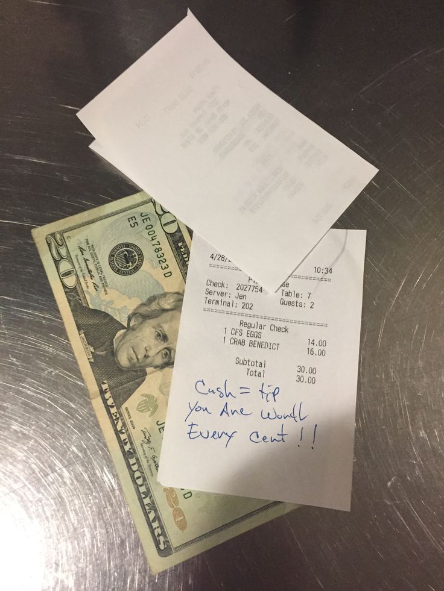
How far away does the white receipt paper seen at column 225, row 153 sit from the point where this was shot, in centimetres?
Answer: 25.9
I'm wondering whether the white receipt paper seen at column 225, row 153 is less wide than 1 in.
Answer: No.
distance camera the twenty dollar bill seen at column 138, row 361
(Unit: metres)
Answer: 0.240
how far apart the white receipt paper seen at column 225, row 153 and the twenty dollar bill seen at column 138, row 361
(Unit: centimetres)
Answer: 9.8
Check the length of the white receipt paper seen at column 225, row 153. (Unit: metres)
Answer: 0.113
